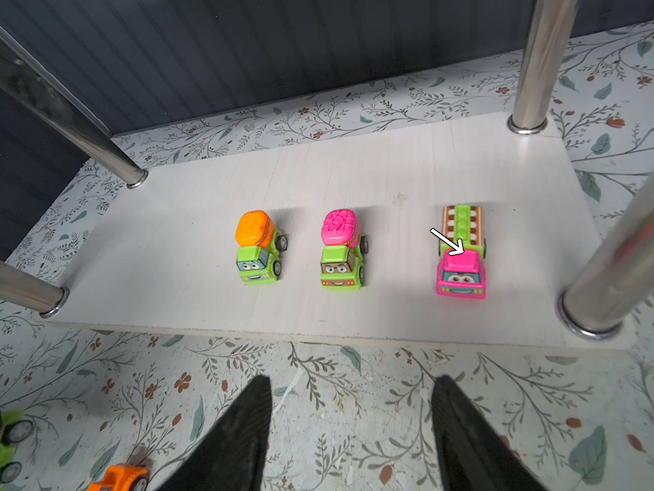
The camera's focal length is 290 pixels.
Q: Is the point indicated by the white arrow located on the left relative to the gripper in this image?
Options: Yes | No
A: No
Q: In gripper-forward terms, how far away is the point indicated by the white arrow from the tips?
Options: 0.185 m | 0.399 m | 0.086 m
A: 0.086 m
